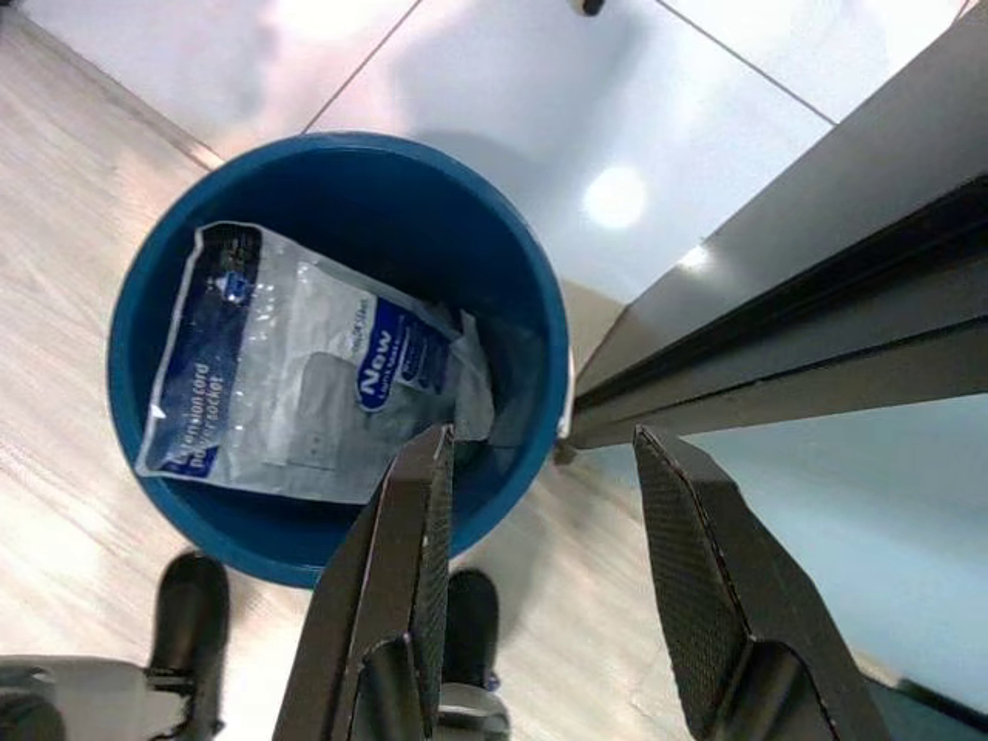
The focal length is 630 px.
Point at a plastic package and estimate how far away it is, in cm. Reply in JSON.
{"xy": [303, 369], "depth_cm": 46.6}
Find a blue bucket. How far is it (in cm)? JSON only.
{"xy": [382, 178], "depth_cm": 45.8}
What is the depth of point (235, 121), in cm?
73.3
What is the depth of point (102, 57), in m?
0.731
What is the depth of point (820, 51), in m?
0.799
